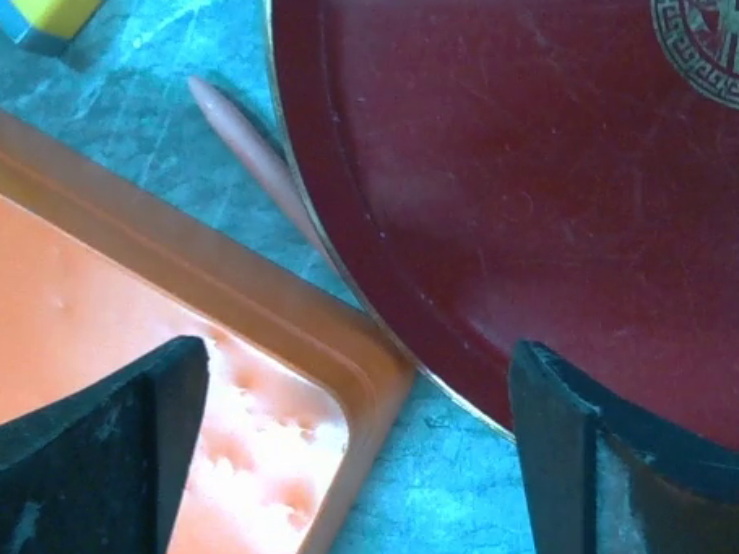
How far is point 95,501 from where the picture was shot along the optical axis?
0.298 ft

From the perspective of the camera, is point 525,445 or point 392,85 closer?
point 525,445

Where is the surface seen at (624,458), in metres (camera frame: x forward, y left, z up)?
(0.081, -0.029, -0.021)

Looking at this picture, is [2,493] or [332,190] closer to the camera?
[2,493]

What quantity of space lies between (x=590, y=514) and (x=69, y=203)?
183mm

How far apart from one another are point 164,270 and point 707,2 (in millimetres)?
178

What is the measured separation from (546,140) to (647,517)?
169 millimetres

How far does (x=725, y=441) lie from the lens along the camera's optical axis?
0.21m

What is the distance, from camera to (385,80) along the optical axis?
0.769 feet

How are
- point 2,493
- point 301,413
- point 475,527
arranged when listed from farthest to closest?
point 475,527 → point 301,413 → point 2,493

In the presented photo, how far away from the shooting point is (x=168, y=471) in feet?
0.40

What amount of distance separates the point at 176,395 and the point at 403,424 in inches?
5.25

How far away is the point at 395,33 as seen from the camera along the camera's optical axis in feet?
0.76

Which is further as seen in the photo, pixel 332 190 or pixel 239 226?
pixel 239 226

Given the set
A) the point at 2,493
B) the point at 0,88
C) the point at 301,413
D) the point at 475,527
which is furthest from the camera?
the point at 0,88

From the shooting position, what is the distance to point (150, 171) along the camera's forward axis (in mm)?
267

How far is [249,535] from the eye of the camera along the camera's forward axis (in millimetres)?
191

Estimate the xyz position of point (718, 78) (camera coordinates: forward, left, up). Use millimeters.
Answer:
(206, -104, 59)

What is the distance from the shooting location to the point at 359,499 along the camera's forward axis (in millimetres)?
254

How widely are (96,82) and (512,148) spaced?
0.16 meters

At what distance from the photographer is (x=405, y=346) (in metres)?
0.22

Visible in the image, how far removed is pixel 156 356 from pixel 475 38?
0.15m

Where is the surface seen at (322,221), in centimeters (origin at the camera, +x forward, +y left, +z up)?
(22.2, 1.5, 1.7)
